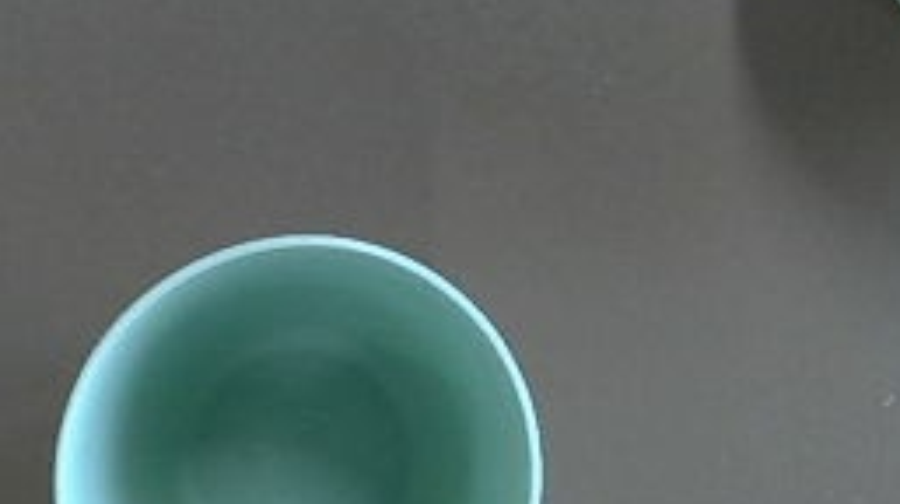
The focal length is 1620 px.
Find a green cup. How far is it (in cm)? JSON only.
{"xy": [299, 470], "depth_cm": 33.4}
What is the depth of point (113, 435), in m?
0.28
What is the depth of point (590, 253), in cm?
34.2
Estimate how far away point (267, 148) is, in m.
0.35
